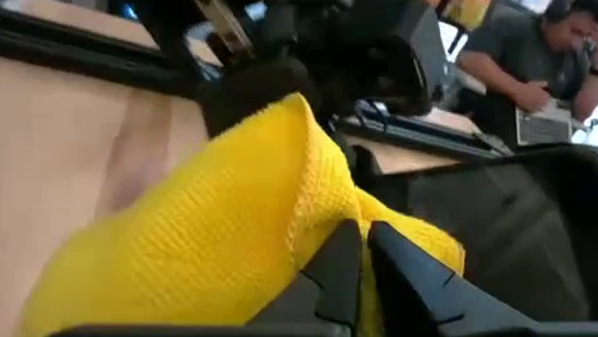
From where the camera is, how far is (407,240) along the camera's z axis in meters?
0.089

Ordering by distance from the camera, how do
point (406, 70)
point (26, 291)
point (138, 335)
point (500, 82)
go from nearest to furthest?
point (138, 335), point (406, 70), point (26, 291), point (500, 82)

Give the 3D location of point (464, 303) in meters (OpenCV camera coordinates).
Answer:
(0.026, 0.021, 0.063)

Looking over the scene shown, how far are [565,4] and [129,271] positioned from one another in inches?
65.25

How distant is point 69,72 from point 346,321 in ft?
1.533

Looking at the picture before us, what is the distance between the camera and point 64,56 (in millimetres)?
440

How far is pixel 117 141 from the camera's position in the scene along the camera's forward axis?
0.385m

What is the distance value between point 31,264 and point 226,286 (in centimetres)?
22.1

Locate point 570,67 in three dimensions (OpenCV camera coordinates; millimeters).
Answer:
(985, -368, 1427)

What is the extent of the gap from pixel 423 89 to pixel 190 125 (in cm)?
29.2

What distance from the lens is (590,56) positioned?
1.337 meters

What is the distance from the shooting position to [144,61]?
0.482 meters

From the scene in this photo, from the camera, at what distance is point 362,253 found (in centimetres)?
9.2

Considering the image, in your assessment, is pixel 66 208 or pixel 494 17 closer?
pixel 66 208

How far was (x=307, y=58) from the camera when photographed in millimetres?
213

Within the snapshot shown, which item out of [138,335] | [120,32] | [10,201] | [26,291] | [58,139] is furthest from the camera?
[120,32]

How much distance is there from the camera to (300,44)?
209mm

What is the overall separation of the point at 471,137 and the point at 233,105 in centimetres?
57.1

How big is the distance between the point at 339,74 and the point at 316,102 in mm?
19

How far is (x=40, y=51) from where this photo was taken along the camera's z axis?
17.07 inches

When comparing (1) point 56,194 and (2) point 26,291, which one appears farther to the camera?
(1) point 56,194

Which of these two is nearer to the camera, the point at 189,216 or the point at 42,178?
the point at 189,216

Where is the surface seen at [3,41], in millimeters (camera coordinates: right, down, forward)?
(-284, -122, 424)
